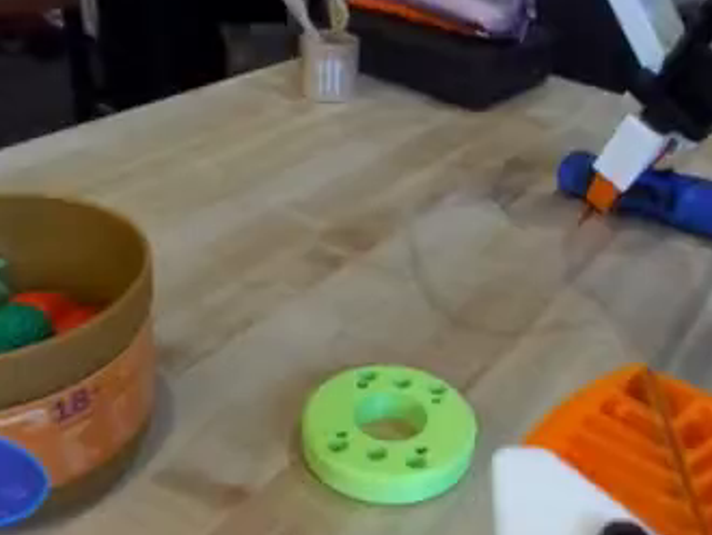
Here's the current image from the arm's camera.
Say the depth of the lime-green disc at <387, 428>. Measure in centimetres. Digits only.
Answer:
41.0
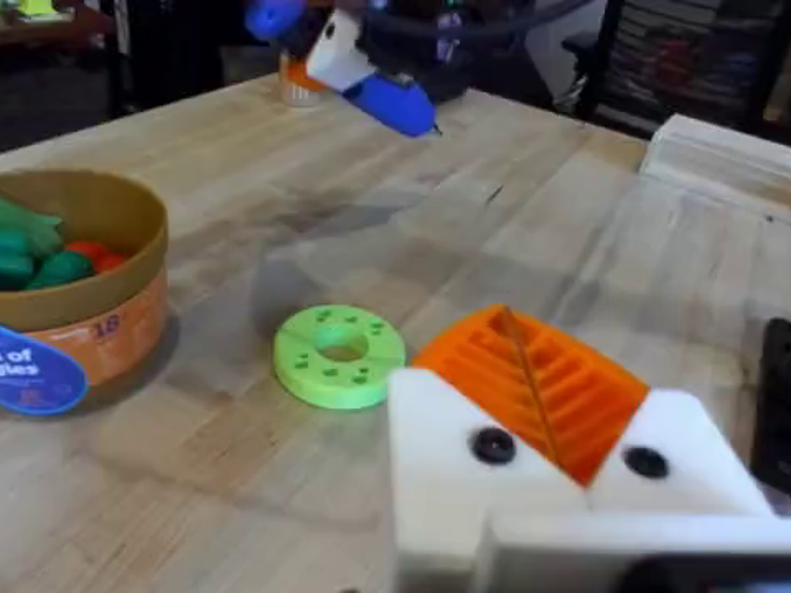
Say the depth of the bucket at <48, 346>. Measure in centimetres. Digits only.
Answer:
30.6
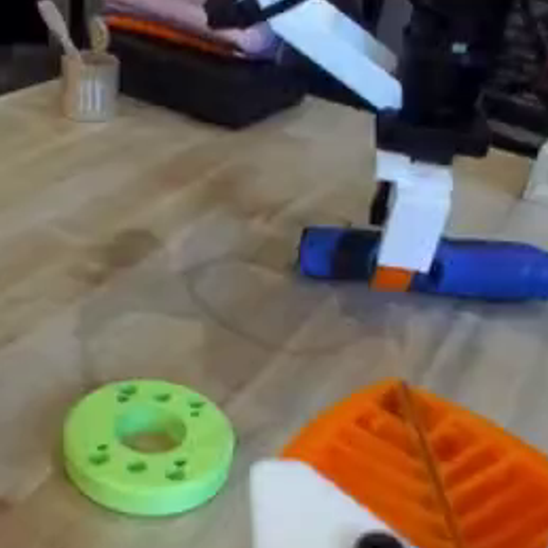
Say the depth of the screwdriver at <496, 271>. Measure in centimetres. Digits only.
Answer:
57.2
